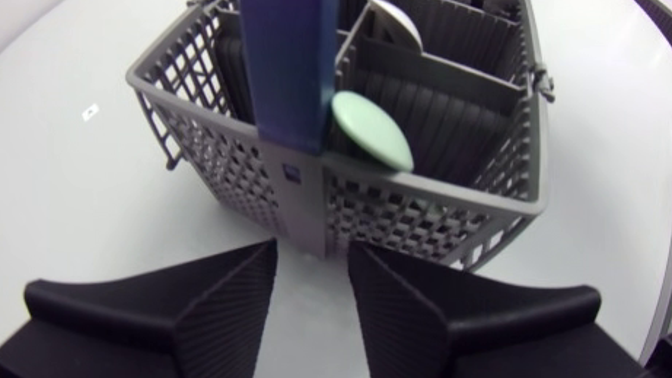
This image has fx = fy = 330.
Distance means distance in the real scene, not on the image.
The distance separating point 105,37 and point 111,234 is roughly 263 millimetres.
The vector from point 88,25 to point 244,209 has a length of 377 millimetres.
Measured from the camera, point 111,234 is 193 millimetres away.
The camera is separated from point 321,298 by 183 millimetres.
